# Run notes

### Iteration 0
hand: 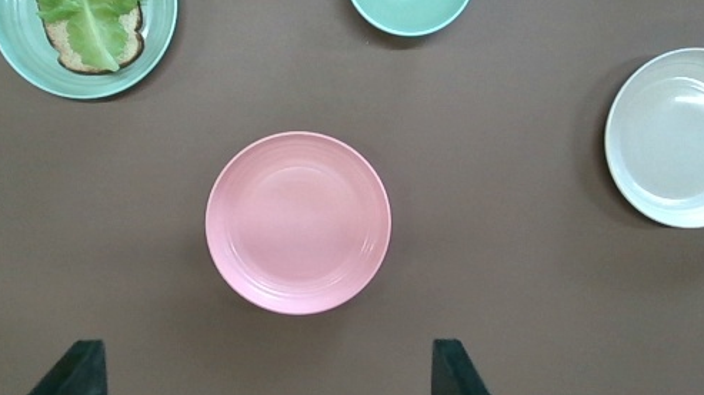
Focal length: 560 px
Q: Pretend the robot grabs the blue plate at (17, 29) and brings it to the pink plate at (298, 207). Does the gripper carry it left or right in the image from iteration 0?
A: right
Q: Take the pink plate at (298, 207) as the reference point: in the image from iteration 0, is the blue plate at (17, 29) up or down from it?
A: up

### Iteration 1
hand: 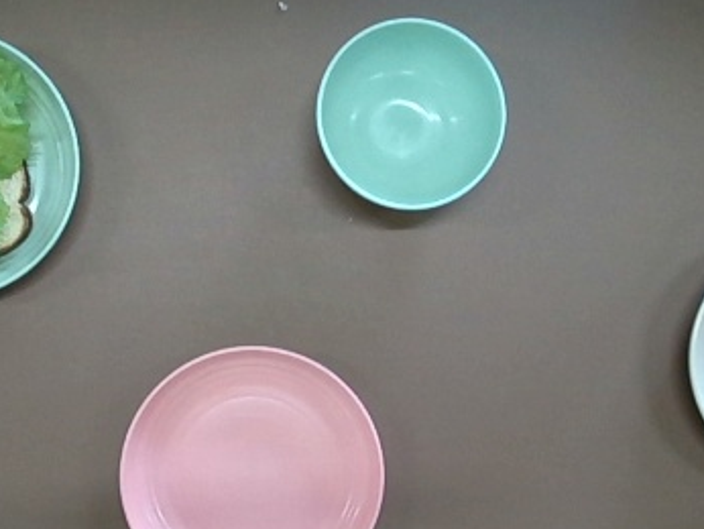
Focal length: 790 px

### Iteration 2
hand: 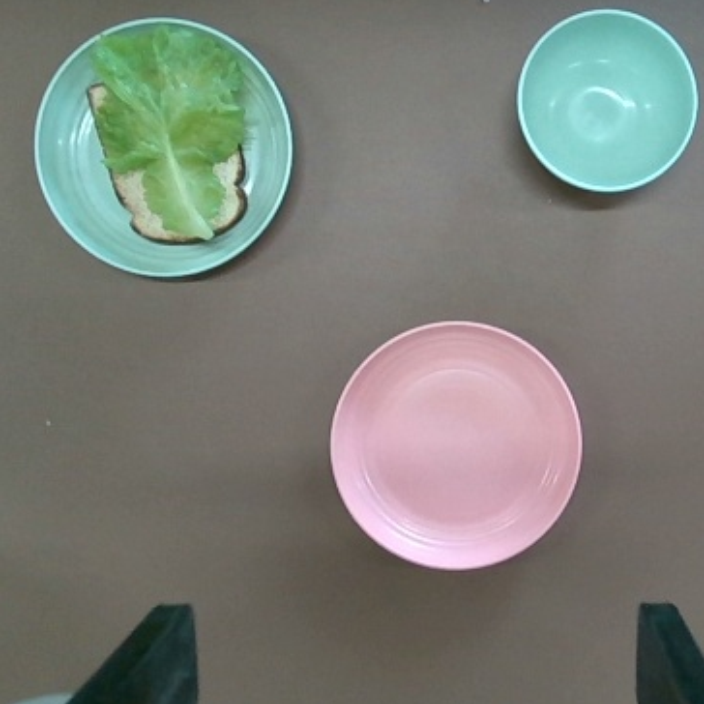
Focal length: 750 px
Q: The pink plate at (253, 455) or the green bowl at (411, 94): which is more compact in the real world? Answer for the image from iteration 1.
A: the green bowl
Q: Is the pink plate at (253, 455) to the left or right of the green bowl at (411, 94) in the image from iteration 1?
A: left
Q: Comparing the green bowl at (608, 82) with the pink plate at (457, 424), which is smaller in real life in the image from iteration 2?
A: the green bowl
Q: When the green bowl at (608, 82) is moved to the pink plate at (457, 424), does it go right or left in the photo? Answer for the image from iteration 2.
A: left
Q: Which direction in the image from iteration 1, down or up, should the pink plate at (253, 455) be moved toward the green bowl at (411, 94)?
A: up
